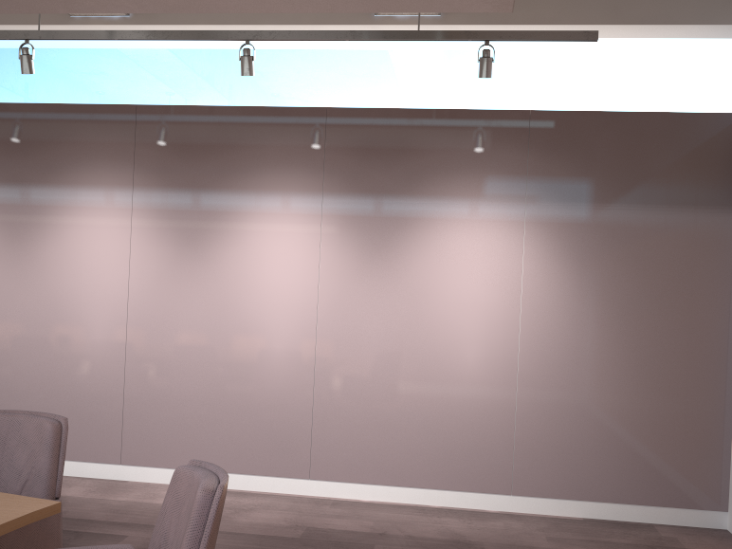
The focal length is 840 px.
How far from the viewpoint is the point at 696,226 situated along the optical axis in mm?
6249

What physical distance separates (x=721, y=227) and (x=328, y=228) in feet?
9.53

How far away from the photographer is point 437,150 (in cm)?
649

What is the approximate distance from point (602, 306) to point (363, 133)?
2.24m

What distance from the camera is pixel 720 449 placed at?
6.17 meters

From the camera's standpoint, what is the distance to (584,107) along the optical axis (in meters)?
6.69

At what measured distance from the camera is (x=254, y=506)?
6093mm

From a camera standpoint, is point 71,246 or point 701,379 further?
point 71,246

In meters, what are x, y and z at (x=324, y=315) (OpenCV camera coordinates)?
(-0.32, 0.32, 6.55)

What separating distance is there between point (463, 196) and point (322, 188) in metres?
1.09

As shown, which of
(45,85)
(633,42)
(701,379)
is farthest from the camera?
(45,85)

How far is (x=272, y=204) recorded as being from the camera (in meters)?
6.63

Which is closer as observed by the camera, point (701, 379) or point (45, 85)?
point (701, 379)

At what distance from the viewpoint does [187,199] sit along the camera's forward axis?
6710 millimetres

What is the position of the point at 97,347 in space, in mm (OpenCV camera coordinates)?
(-2184, 593, 6760)

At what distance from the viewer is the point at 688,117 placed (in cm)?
628

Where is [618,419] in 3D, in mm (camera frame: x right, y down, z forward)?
(1877, 1079, 6266)

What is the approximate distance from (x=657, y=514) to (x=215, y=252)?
12.8 ft

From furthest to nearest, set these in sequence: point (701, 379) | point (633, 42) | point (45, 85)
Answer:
point (45, 85) → point (633, 42) → point (701, 379)

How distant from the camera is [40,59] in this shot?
7.25 m

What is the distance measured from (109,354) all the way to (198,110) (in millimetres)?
2089

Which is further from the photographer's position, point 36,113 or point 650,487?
point 36,113

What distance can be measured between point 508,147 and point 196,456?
3.43m
